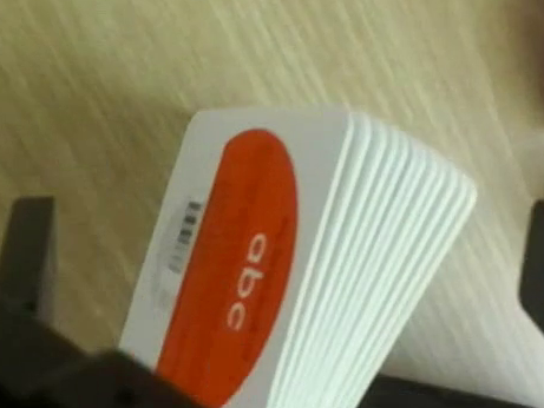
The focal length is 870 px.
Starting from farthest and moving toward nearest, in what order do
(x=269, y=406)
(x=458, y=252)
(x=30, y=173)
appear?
(x=458, y=252)
(x=30, y=173)
(x=269, y=406)

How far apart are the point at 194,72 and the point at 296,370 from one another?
0.403 feet

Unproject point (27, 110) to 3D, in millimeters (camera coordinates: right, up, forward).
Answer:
(-75, 29, 259)

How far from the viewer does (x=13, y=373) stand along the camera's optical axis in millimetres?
100

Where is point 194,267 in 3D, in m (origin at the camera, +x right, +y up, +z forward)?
(-0.022, -0.018, 0.243)

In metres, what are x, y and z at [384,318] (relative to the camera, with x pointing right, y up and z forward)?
(0.024, -0.025, 0.203)

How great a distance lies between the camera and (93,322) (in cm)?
27.4

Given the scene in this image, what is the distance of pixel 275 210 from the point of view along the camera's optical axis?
212 mm

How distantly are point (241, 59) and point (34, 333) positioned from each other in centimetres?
19.2

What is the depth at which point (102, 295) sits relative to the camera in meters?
0.274

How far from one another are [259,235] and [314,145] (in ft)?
0.089

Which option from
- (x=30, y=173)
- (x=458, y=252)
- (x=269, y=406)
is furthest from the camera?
(x=458, y=252)

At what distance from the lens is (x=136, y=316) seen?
26.8 cm

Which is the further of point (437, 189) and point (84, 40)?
point (84, 40)

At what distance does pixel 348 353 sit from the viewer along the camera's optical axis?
199 mm

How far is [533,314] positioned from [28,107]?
15.8 cm

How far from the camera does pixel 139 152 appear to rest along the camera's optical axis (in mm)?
276

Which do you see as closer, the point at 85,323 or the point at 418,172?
the point at 418,172

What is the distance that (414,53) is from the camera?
1.048ft

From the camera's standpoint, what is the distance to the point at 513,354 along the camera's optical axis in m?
0.349

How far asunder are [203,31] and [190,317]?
0.328ft

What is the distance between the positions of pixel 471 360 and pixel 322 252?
0.164m

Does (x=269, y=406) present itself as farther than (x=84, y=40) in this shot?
No
